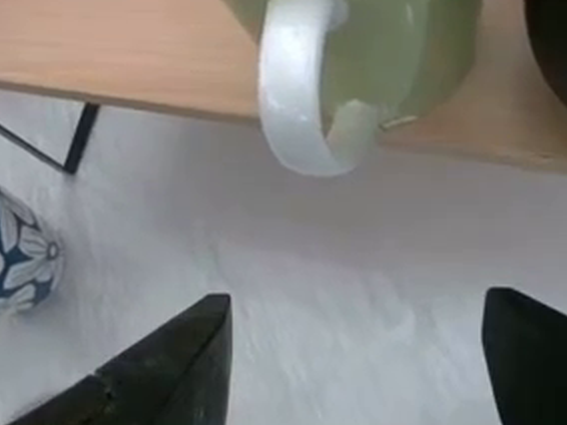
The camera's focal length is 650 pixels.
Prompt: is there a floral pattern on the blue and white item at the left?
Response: Yes, it has a floral pattern.

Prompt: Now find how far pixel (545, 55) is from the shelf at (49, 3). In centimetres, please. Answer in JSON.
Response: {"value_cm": 22.8}

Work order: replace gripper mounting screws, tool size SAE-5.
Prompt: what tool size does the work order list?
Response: SAE-5

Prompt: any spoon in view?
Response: No, no spoon.

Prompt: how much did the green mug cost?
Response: Can't tell the mug's price from a photo.

